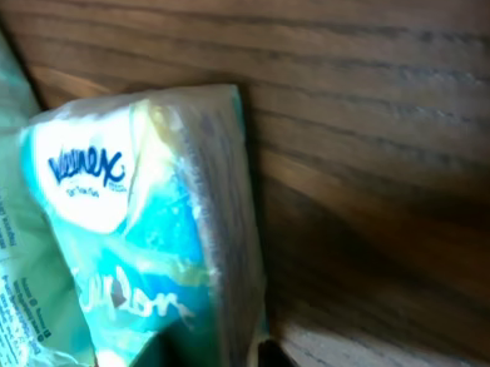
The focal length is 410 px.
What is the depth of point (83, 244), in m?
0.10
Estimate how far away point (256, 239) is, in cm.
9.5
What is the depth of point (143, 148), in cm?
7.4
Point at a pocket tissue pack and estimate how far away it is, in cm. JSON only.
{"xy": [133, 157], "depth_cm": 7.6}
